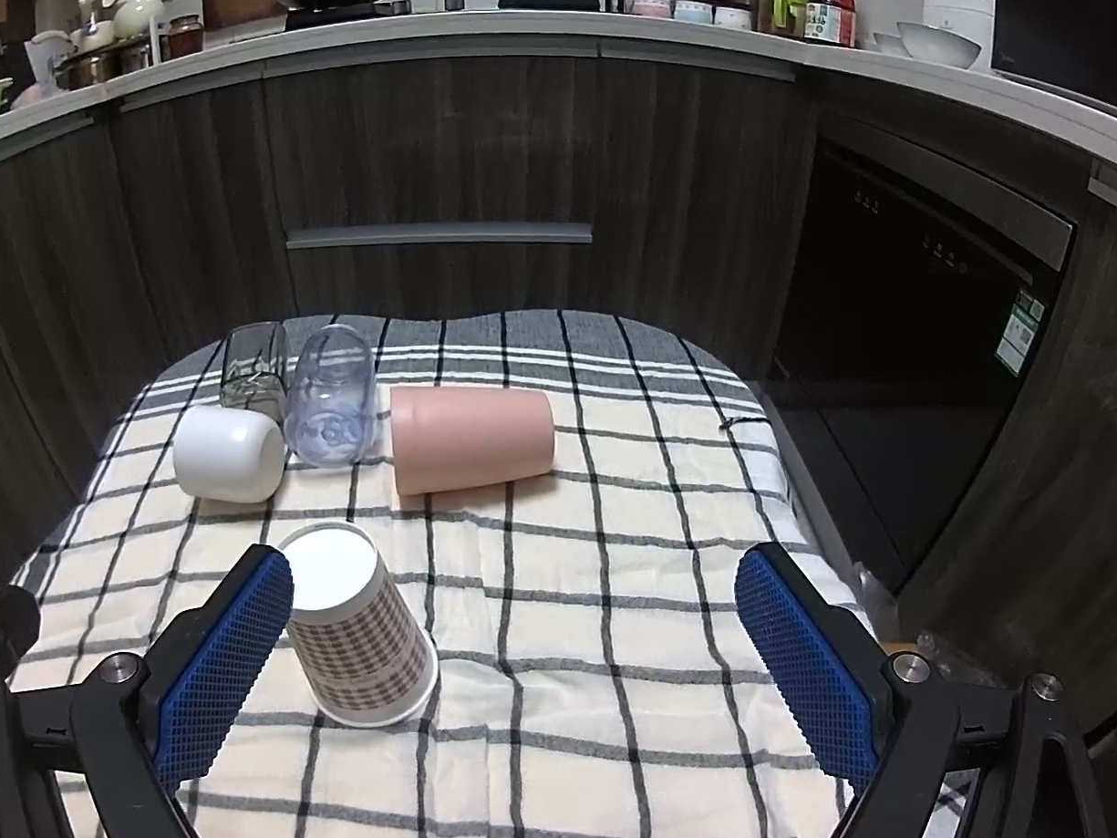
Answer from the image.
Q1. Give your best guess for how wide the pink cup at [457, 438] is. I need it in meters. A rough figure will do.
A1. About 0.06 m

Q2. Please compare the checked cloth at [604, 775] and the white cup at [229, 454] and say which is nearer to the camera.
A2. The checked cloth

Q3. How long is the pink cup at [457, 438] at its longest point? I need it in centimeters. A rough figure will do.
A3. About 10 cm

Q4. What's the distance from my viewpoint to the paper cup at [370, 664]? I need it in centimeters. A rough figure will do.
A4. About 22 cm

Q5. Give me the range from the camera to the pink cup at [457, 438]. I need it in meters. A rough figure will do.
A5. About 0.35 m

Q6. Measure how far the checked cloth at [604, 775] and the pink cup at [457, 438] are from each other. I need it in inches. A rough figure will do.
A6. About 9 in

